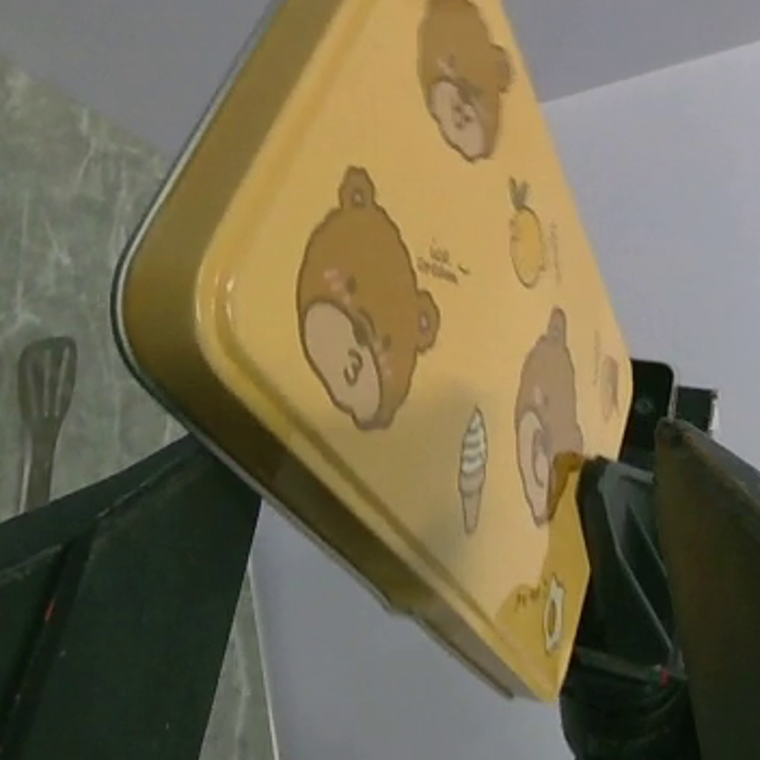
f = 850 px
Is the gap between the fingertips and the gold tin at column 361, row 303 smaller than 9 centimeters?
yes
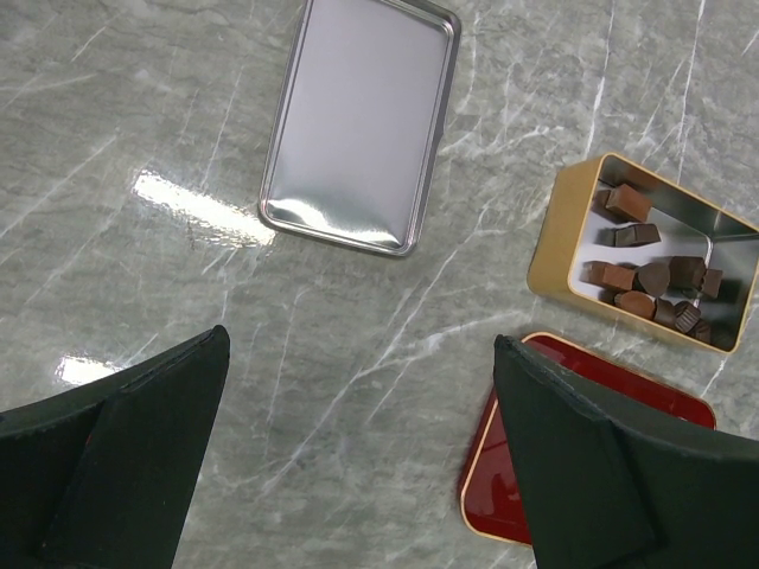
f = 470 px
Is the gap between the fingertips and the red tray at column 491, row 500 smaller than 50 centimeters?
yes
